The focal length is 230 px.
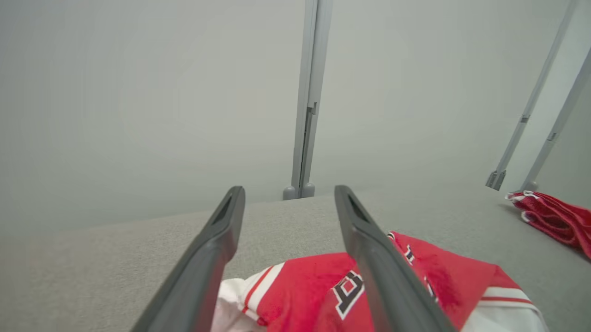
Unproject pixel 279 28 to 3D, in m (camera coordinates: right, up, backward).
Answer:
(-0.039, 0.349, -0.527)

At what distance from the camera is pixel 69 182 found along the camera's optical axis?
1.672 ft

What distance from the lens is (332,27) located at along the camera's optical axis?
0.57 meters

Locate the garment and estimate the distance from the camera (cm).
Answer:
(300, 290), 19.1 cm

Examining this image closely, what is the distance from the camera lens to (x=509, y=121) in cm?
95.4

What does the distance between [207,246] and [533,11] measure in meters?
1.26

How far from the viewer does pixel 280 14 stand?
0.52 metres

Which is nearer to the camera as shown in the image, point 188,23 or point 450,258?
point 450,258

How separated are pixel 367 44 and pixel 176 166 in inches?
24.06

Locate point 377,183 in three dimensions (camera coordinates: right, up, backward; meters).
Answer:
(0.311, -0.029, -0.868)

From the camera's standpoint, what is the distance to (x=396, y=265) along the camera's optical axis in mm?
66

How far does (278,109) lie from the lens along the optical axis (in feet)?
2.01

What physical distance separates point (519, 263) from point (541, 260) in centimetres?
4.4

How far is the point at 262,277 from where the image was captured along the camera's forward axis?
20.1 cm

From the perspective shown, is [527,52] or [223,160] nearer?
[223,160]

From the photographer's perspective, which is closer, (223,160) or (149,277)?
(149,277)

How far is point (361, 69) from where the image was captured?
648mm

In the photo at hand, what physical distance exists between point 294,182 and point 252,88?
0.32 meters
